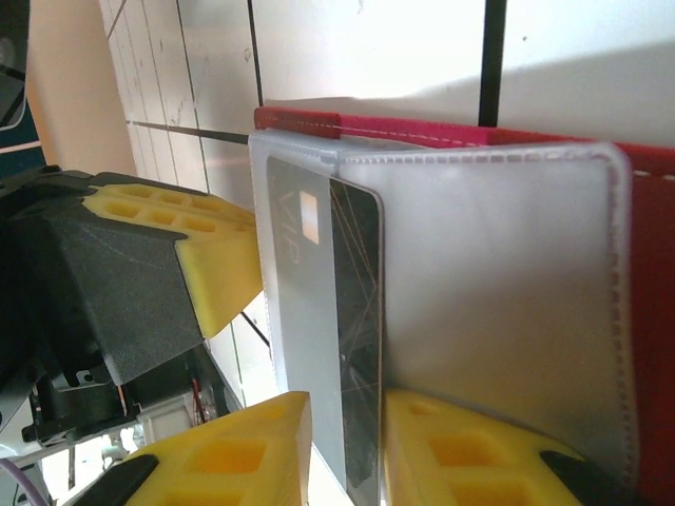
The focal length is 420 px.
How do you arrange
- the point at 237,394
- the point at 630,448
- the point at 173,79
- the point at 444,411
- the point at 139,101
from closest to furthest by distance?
the point at 630,448, the point at 444,411, the point at 173,79, the point at 237,394, the point at 139,101

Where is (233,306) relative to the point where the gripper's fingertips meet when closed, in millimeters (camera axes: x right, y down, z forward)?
(-36, -19, 42)

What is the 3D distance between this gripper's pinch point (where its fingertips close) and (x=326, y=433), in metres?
0.028

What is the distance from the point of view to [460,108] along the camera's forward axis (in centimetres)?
7.1

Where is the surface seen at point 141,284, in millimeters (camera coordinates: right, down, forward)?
(-57, 8, 121)

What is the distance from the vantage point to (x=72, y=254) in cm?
11.5

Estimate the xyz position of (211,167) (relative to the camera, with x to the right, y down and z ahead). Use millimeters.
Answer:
(-68, -49, 226)

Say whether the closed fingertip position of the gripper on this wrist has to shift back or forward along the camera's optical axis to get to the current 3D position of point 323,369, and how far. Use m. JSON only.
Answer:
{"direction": "forward", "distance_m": 0.018}

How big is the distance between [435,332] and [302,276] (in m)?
0.043

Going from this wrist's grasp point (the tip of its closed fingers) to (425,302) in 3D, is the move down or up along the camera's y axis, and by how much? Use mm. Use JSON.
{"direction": "up", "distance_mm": 26}

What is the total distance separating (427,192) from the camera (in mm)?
70

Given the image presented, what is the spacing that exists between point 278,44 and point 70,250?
8.4cm

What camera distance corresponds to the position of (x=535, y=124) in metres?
0.060

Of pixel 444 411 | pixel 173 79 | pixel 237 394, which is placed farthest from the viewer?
pixel 237 394

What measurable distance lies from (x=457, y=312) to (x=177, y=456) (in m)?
0.051

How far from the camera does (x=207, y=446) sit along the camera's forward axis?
0.068m

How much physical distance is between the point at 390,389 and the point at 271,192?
0.061 metres

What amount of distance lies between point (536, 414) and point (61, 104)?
0.696 m

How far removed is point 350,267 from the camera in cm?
8.9

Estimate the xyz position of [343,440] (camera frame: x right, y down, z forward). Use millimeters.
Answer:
(2, 48, 108)

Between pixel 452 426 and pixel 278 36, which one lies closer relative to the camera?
pixel 452 426

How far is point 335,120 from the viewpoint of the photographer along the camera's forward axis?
100mm

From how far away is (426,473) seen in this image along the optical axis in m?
0.058

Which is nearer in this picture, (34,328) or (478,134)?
(478,134)

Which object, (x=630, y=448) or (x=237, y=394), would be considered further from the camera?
(x=237, y=394)

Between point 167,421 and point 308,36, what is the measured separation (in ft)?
2.510

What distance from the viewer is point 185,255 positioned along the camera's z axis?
11.9 centimetres
